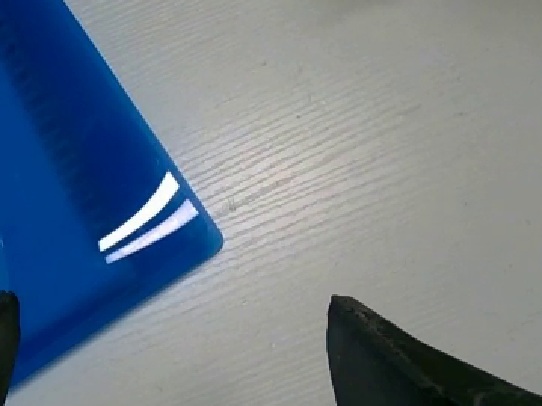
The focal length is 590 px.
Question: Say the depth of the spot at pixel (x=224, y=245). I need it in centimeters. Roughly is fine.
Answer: About 30 cm

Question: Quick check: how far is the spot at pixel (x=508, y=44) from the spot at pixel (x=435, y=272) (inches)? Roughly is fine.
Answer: About 5 in

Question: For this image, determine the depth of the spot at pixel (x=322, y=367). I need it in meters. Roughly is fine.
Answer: About 0.29 m

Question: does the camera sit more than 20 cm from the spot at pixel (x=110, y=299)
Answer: Yes

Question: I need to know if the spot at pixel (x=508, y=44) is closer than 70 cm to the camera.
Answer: Yes

